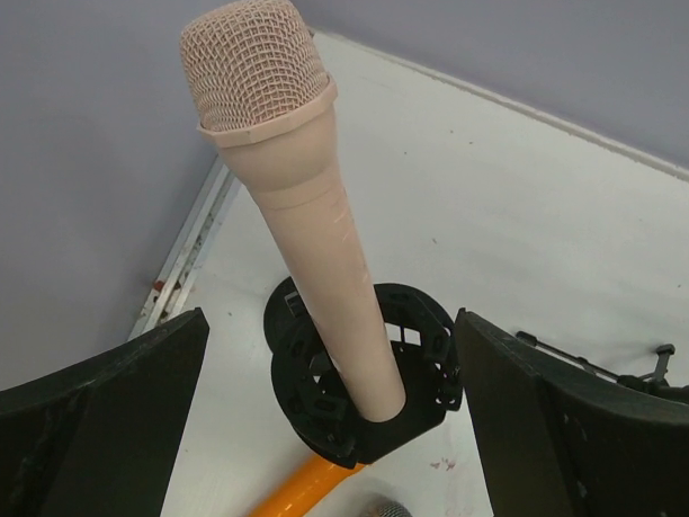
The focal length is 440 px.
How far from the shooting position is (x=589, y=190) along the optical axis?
1.749 ft

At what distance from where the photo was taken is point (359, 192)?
19.84 inches

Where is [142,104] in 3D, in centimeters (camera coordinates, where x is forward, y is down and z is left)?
(34.7, -12.1, 15.9)

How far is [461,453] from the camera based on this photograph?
0.444m

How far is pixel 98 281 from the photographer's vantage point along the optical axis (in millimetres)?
377

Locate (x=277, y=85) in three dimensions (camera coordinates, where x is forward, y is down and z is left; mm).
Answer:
(132, -52, 20)

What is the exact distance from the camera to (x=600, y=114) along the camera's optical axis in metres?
0.530

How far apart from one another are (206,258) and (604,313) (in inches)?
17.65

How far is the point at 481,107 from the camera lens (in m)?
0.547

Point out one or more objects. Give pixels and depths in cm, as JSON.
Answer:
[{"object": "pale pink microphone", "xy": [312, 249], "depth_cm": 17.3}]

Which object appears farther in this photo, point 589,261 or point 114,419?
point 589,261

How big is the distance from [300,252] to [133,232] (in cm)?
29.1

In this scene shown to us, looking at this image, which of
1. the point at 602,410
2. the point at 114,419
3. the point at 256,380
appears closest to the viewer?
the point at 602,410

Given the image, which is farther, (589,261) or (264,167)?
(589,261)

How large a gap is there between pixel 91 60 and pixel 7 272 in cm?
14.2

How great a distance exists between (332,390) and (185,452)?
10.14 inches

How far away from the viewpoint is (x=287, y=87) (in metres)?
0.134

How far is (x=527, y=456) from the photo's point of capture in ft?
0.293
